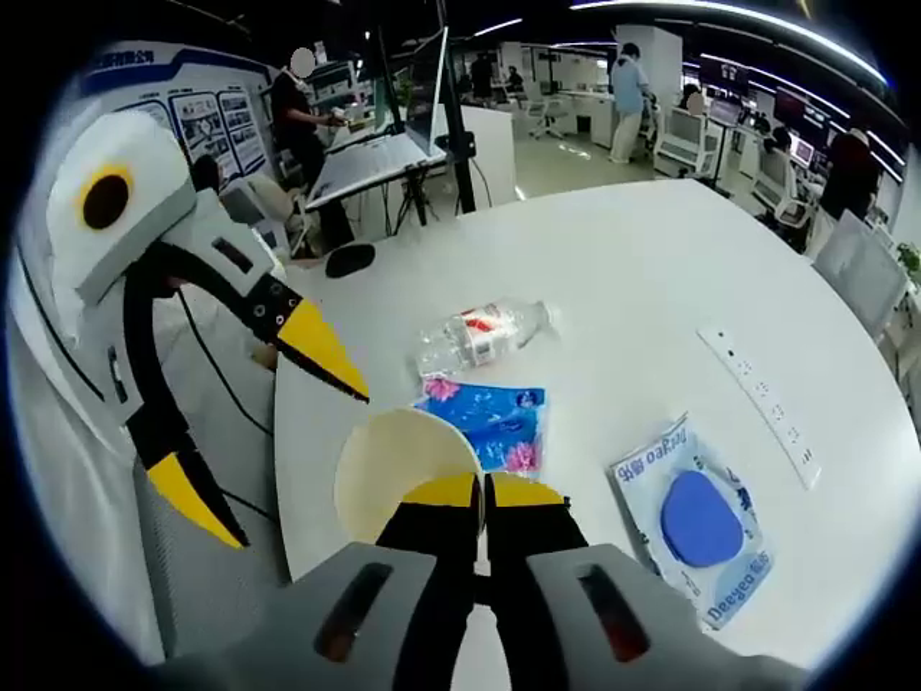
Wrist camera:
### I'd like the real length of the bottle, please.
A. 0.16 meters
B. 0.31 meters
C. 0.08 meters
A

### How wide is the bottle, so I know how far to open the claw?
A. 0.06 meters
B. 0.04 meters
A

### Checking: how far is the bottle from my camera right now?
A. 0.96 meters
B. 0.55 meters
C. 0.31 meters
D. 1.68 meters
C

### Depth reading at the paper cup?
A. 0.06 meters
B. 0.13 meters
B

